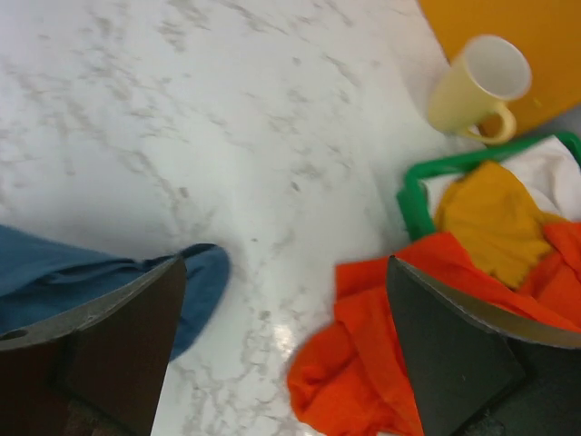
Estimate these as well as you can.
Q: Compute the norm of the vector from the surface at (34, 106) to the surface at (467, 411). Measure in meters.
A: 0.482 m
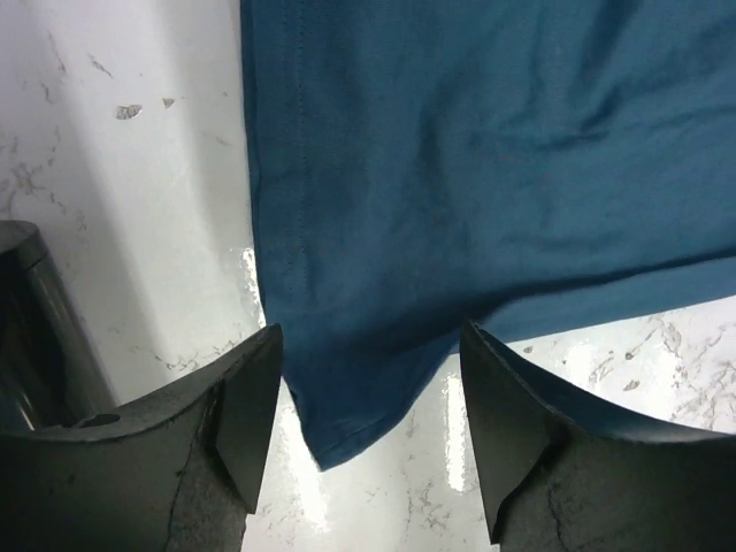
Q: Compute the norm of the vector from the surface at (139, 507) to the surface at (392, 55). Measure in meters.
A: 0.170 m
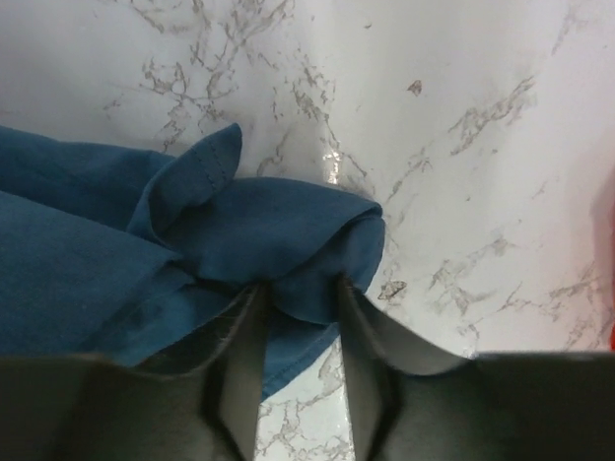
Q: Compute the norm of the vector from the surface at (418, 447) to the surface at (17, 214). Measure in meters.
A: 0.121 m
